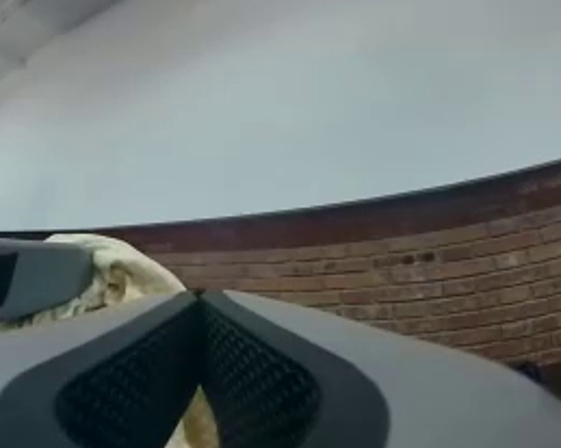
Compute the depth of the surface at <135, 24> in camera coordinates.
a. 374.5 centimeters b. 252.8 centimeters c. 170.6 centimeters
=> c
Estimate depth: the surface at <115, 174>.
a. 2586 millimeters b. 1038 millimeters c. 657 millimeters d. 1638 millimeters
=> d
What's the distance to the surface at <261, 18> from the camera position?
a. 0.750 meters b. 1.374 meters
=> b
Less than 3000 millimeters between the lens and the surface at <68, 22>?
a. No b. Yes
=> b
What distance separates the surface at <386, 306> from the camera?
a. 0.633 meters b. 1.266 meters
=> b
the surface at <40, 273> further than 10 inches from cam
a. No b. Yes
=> a
